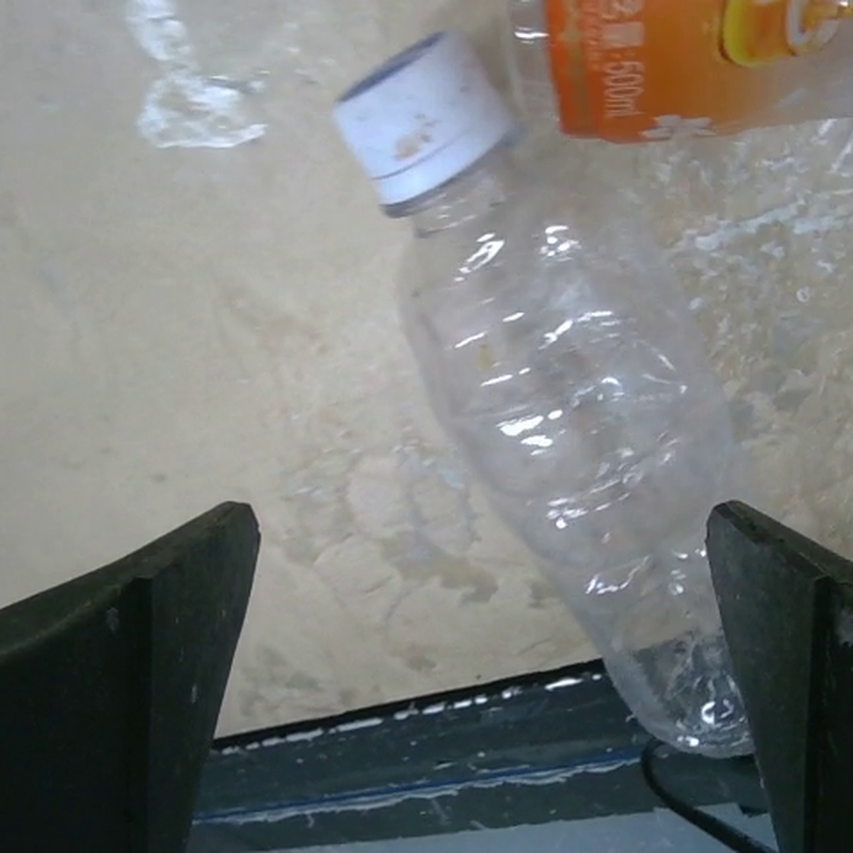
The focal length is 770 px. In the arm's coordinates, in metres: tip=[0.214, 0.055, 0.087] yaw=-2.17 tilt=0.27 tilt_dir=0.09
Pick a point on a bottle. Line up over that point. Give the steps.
Bottle: pixel (555, 338)
Spot straight below the gripper: (531, 324)
Gap right in the picture ≈ 0.006 m
Gap up in the picture ≈ -0.004 m
Picture right, in the arm's axes = (cos(yaw), sin(yaw)) = (cos(-2.17), sin(-2.17)) = (-0.564, -0.826)
Picture up, in the arm's axes = (-sin(yaw), cos(yaw)) = (0.826, -0.564)
Move = gap right × picture right + gap up × picture up = 0.006 × (-0.564, -0.826) + (-0.004) × (0.826, -0.564) = (-0.007, -0.003) m
Target = tip + move = (0.214, 0.055) + (-0.007, -0.003) = (0.207, 0.052) m
Length of the move = √((-0.007)² + (-0.003)²) = 0.008 m
Lined up before the move (within 0.02 m)? 0.008 < 0.02, so yes
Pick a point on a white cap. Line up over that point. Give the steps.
White cap: pixel (425, 116)
Spot straight below the gripper: (531, 324)
Gap right in the picture ≈ -0.016 m
Gap up in the picture ≈ 0.064 m
Picture right, in the arm's axes = (cos(yaw), sin(yaw)) = (cos(-2.17), sin(-2.17)) = (-0.564, -0.826)
Picture up, in the arm's axes = (-sin(yaw), cos(yaw)) = (0.826, -0.564)
Move = gap right × picture right + gap up × picture up = -0.016 × (-0.564, -0.826) + 0.064 × (0.826, -0.564) = (0.062, -0.023) m
Target = tip + move = (0.214, 0.055) + (0.062, -0.023) = (0.276, 0.032) m
Length of the move = √(0.062² + (-0.023)²) = 0.066 m
Lined up before the move (within 0.02 m)? 0.066 ≥ 0.02, so no
